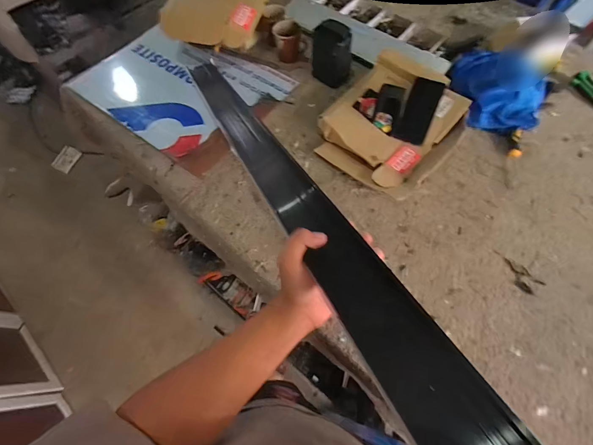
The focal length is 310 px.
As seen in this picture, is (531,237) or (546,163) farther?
(546,163)

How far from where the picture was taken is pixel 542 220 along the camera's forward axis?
66.8cm

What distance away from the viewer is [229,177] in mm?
744

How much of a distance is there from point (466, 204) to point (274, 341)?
1.861 ft

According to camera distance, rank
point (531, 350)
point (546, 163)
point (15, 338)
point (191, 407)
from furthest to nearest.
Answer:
point (15, 338), point (546, 163), point (531, 350), point (191, 407)

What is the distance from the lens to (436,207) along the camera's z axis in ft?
2.270

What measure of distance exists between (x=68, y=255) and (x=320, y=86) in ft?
4.627

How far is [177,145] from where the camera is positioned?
797mm

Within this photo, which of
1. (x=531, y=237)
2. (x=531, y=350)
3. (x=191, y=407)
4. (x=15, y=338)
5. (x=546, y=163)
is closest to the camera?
(x=191, y=407)

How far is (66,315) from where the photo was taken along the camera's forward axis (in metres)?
1.353

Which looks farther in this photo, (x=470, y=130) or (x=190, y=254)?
(x=190, y=254)

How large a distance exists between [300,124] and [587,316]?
727 mm

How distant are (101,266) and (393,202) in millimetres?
1384

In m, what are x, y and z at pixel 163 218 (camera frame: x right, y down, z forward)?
(-0.615, -0.017, 1.410)

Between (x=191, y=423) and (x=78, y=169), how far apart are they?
2.155 metres

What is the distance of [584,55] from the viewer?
0.874 m

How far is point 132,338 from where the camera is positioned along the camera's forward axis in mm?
1312

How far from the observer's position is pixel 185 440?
11.92 inches

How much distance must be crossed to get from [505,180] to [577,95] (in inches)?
13.87

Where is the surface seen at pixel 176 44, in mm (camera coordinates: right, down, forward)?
(-372, -552, 950)

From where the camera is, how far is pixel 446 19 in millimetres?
963

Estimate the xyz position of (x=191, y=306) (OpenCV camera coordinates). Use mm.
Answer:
(-456, 364, 1326)
